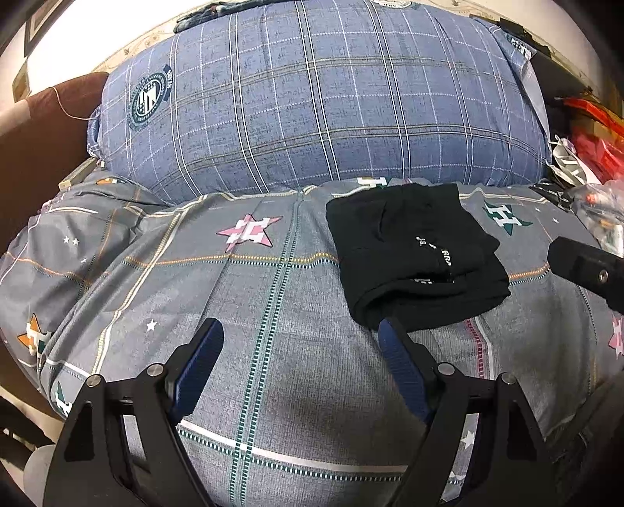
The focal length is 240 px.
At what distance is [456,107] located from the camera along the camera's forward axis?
35.5 centimetres

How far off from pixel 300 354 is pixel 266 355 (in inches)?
1.21

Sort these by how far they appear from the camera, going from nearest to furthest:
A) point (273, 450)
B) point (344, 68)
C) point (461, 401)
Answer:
1. point (461, 401)
2. point (273, 450)
3. point (344, 68)

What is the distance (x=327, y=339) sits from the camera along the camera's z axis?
0.205 m

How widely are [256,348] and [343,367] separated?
81 mm

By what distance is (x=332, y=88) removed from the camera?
0.383 metres

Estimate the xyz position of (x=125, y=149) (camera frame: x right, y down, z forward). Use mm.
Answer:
(-451, -273, 453)

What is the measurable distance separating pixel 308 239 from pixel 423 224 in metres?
0.144

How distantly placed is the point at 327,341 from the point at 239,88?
481 millimetres

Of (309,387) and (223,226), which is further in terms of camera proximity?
(223,226)

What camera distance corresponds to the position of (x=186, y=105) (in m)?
0.410

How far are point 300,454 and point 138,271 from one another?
343 mm

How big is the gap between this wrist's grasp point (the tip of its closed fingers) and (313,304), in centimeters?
10.6

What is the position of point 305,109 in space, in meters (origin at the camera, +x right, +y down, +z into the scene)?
(0.010, -0.282, 0.405)

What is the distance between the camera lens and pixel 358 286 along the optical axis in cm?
17.7

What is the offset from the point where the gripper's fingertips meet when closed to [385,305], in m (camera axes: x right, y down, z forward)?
(0.070, 0.007, 0.057)

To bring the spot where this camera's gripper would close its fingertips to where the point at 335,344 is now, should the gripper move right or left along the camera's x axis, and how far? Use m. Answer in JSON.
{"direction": "right", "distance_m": 0.031}

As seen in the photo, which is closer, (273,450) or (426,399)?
(426,399)

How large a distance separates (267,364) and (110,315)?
0.256 m

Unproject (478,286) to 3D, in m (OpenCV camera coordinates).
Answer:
(0.172, 0.030, 0.185)

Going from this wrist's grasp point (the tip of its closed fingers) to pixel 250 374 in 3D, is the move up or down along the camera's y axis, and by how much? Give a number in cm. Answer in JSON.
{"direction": "down", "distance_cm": 7.0}

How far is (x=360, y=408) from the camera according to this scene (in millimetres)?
157

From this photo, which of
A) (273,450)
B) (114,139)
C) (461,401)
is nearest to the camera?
(461,401)

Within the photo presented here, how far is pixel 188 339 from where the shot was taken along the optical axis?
221mm

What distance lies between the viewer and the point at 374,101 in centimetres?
38.4

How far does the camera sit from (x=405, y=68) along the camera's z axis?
344 millimetres

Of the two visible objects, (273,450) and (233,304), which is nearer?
(273,450)
